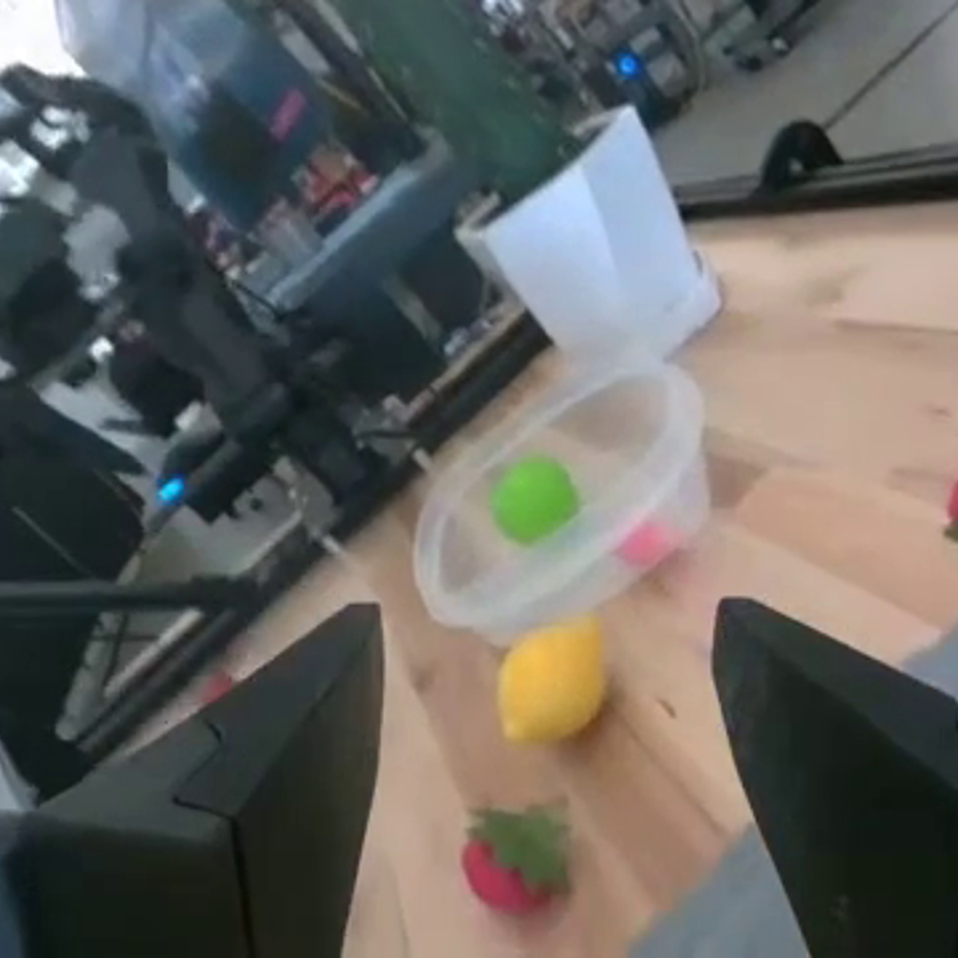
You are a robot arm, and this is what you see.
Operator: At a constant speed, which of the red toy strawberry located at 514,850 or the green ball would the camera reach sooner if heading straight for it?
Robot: the red toy strawberry
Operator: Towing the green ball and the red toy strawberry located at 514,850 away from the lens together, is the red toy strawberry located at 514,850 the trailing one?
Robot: yes
